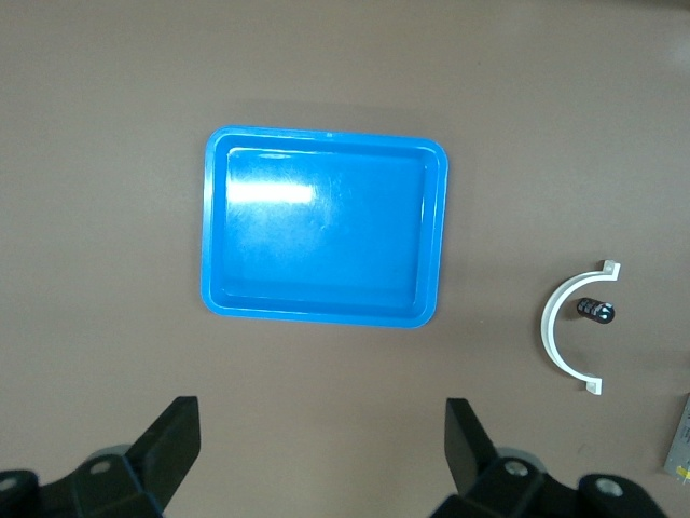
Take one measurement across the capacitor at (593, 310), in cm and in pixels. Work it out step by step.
Physical size ≈ 5.1 cm
Opposite edges: (576, 305), (613, 316)
Size in the image = √((613 - 576)² + (316 - 305)²) = 39 px
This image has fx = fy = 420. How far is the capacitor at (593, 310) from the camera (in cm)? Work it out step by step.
Depth = focal length · physical size / size in the image = 420 · 5.1 / 39 = 54.9 cm
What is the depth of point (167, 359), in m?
0.624
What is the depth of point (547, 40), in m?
0.585
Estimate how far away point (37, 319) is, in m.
0.616
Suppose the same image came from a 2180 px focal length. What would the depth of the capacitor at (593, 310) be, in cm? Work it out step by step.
Depth = focal length · physical size / size in the image = 2180 · 5.1 / 39 = 285.1 cm
